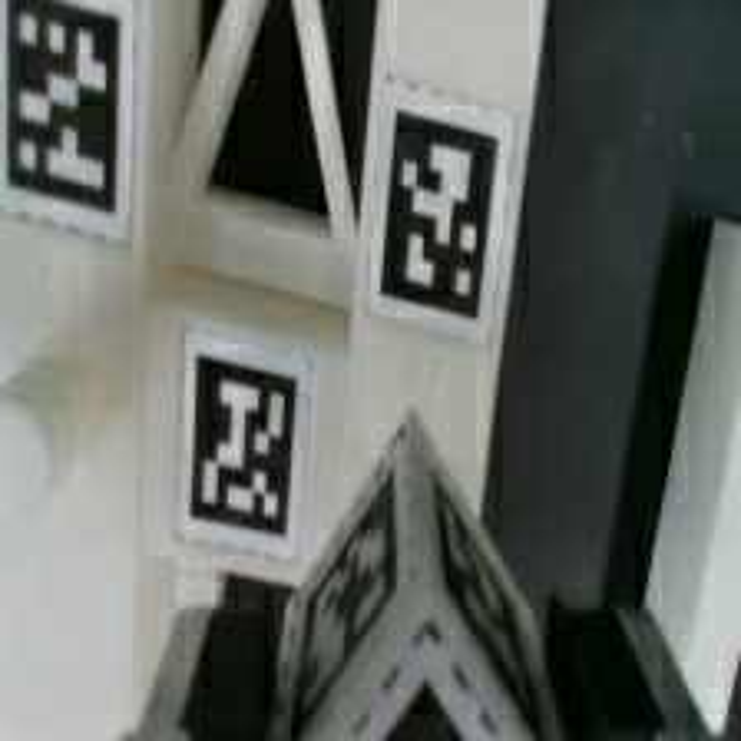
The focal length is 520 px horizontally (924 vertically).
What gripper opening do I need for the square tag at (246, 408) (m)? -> About 0.025 m.
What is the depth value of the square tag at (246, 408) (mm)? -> Its depth is about 105 mm.
